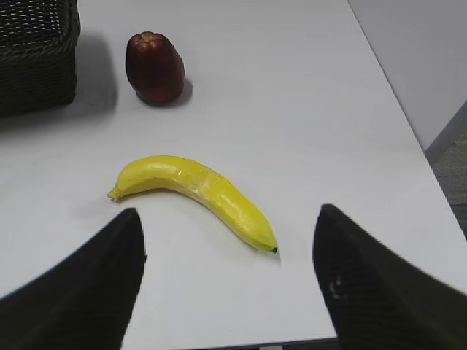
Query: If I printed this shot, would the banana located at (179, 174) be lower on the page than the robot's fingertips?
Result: No.
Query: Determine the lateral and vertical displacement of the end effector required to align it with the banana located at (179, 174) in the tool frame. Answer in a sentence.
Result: The gripper should go 4.8 cm left and 8.6 cm down.
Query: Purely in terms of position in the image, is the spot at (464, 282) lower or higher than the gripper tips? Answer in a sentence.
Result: In the image, the spot at (464, 282) appears lower than the gripper tips.
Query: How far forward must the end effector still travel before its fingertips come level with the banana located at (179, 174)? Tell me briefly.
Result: 22.0 cm more.
